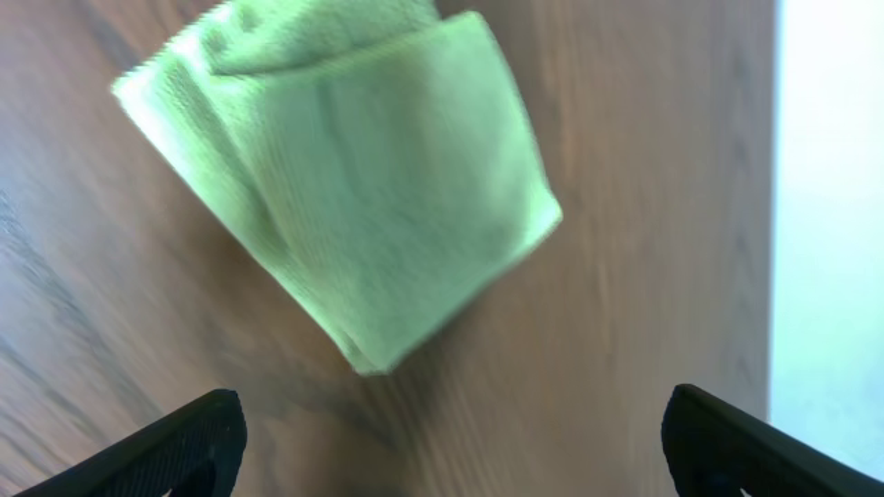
> How far away along the pointing direction is the cloth located at column 329, row 112 from the gripper fingertips?
About 0.089 m.
> I'd like to know the vertical offset, gripper frame, from my fingers' line to the cloth located at column 329, row 112.
Looks like 0.047 m up.
> lateral offset of the cloth located at column 329, row 112 from the gripper fingers?
Maybe 0.040 m to the left.
